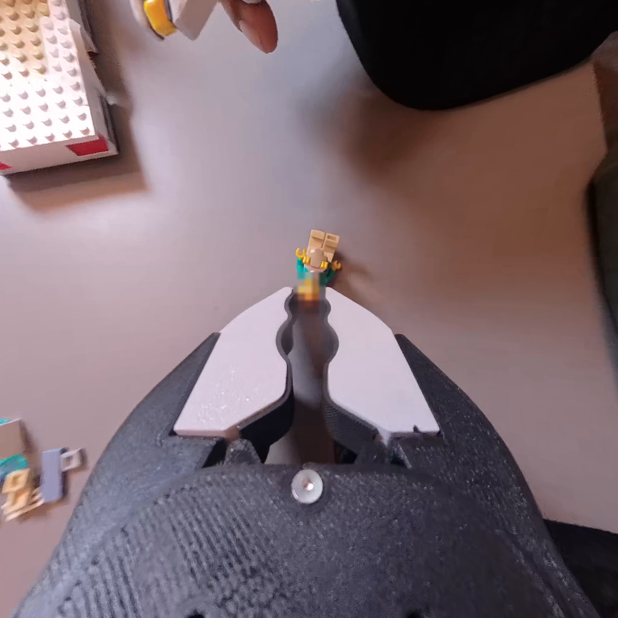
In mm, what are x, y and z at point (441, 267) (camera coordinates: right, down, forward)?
(81, -25, 158)

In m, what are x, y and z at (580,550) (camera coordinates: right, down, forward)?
(0.136, 0.121, 0.129)

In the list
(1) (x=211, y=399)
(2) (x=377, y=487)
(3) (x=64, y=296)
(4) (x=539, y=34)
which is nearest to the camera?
(2) (x=377, y=487)

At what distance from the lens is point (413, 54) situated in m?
0.15

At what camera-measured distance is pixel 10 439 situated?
125 millimetres

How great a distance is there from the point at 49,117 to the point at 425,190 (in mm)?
204

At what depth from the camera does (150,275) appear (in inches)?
5.69

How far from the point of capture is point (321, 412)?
0.14m

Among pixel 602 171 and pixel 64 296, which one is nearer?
pixel 64 296

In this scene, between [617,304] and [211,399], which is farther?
[617,304]

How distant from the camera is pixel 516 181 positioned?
0.17 m

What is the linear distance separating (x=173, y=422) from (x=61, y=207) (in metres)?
0.16

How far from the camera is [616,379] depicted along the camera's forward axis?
0.16 metres

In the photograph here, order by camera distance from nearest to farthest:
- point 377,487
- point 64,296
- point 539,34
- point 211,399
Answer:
point 377,487 < point 211,399 < point 64,296 < point 539,34

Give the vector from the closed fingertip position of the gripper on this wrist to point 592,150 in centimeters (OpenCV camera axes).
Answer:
(19.2, -9.8, 3.1)

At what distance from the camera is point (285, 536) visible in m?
0.04

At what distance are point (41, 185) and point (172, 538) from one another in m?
0.19

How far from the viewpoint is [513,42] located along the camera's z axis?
15.7cm

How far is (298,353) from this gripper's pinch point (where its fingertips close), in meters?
0.03

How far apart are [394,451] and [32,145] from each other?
19.9 centimetres

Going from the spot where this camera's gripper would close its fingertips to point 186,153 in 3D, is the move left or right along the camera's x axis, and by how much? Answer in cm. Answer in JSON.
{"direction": "left", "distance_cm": 7.2}

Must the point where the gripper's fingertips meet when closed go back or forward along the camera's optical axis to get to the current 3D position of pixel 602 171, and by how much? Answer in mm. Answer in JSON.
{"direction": "forward", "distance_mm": 23}

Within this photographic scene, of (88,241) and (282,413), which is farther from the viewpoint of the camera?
(88,241)

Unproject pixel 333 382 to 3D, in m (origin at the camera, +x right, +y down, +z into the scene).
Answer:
(0.007, 0.022, 0.076)

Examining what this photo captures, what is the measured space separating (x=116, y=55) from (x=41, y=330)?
167 millimetres

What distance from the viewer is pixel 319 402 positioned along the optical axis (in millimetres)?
144

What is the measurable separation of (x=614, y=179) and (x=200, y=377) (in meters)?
0.25
